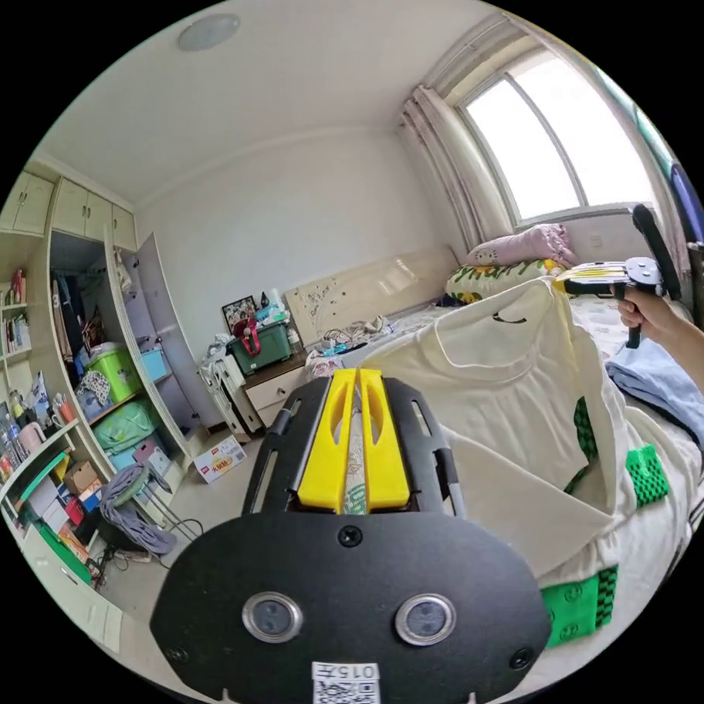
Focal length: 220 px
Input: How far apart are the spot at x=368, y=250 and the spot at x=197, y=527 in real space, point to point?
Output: Around 378 cm
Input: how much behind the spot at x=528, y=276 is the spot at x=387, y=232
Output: Around 161 cm
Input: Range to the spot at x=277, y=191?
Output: Around 256 cm
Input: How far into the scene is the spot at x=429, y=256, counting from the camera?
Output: Around 316 cm
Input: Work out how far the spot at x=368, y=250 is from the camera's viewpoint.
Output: Around 299 cm
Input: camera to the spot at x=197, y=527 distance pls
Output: Around 113 cm
